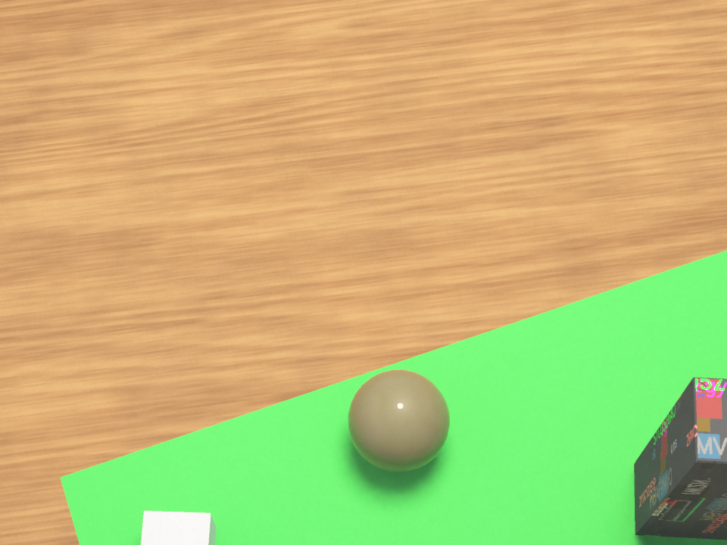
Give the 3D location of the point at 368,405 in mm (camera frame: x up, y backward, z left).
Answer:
(-72, -807, -3)

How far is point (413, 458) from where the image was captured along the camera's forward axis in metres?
0.807

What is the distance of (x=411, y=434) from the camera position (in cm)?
80.0

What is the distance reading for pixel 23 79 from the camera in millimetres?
939

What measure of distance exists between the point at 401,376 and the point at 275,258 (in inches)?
4.99

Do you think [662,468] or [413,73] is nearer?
[662,468]

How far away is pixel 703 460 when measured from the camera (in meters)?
0.682

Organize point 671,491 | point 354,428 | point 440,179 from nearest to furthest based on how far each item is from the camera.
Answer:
point 671,491 → point 354,428 → point 440,179

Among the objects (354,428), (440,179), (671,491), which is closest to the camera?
(671,491)

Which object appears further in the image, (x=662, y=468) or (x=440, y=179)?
(x=440, y=179)

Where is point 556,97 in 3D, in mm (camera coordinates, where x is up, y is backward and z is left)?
(110, -936, -122)

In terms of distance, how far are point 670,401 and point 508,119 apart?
203 millimetres

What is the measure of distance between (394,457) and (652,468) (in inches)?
5.40

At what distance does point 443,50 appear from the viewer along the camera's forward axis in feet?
3.110

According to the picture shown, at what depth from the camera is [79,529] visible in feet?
2.731

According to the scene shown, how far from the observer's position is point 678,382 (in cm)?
86.6

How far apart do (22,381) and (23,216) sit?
105 millimetres

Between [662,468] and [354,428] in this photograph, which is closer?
[662,468]

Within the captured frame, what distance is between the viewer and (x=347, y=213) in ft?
2.970

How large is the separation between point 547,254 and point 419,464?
0.533 ft

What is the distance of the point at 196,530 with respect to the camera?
796 mm

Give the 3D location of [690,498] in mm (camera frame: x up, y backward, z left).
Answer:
(-113, -746, -164)

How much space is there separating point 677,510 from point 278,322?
25.6 centimetres
